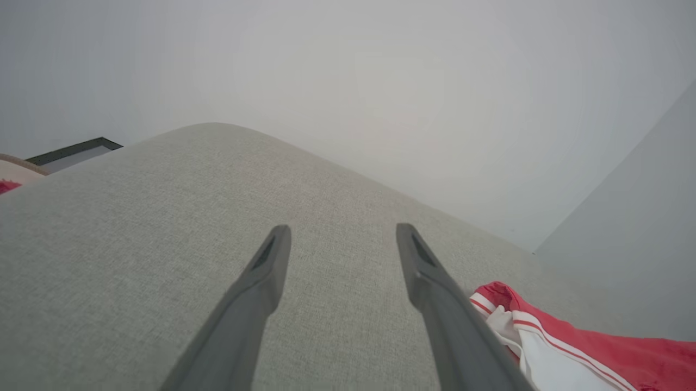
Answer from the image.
what is distance between pixel (297, 351) and the sleeve at (570, 347)
Answer in cm. Round it. Answer: 24 cm
How far does the camera sit from the sleeve at (570, 347), in cm? Round it. Answer: 23 cm
How far back from pixel (599, 372) is pixel (433, 17) along the optical axis, in cm? Round it. Answer: 34 cm
How far apart are pixel (338, 179) and pixel (327, 330) in real space, point to point, in cm? Round it. Answer: 26 cm
Checking: how far is pixel (327, 330) from my camera right now, in cm? Round it. Answer: 21 cm
